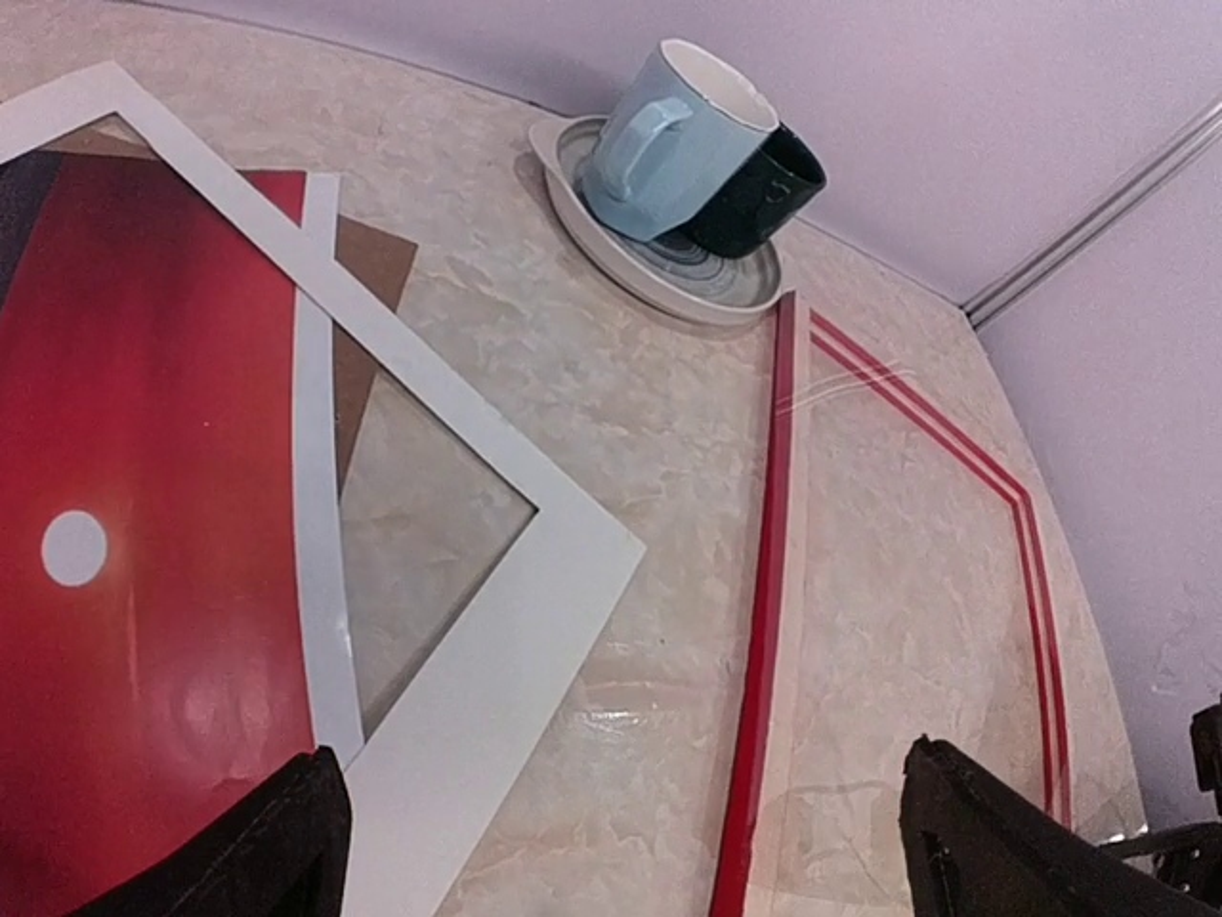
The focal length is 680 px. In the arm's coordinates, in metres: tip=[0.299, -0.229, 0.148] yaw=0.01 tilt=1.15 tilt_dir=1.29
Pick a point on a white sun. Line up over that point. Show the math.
White sun: pixel (73, 543)
Going straight down, the gripper lands at: (397, 824)
Error right in the image ≈ -0.125 m
Error up in the image ≈ 0.065 m
Image right, in the arm's axes = (cos(yaw), sin(yaw)) = (cos(0.01), sin(0.01)) = (1.000, 0.010)
Image up, in the arm's axes = (-sin(yaw), cos(yaw)) = (-0.010, 1.000)
Move = error right * image right + error up * image up = -0.125 * (1.000, 0.010) + 0.065 * (-0.010, 1.000) = (-0.126, 0.064) m
Goal = tip + move = (0.299, -0.229) + (-0.126, 0.064) = (0.173, -0.165) m
Distance to move = sqrt((-0.126)^2 + 0.064^2) = 0.141 m
Lined up before the move (within 0.02 m)? 0.141 >= 0.02, so no
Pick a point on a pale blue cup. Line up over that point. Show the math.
Pale blue cup: pixel (690, 119)
Going straight down, the gripper lands at: (397, 824)
Error right in the image ≈ 0.066 m
Error up in the image ≈ 0.312 m
Image right, in the arm's axes = (cos(yaw), sin(yaw)) = (cos(0.01), sin(0.01)) = (1.000, 0.010)
Image up, in the arm's axes = (-sin(yaw), cos(yaw)) = (-0.010, 1.000)
Move = error right * image right + error up * image up = 0.066 * (1.000, 0.010) + 0.312 * (-0.010, 1.000) = (0.063, 0.313) m
Goal = tip + move = (0.299, -0.229) + (0.063, 0.313) = (0.362, 0.084) m
Distance to move = sqrt(0.063^2 + 0.313^2) = 0.319 m
Lined up before the move (within 0.02 m)? 0.319 >= 0.02, so no
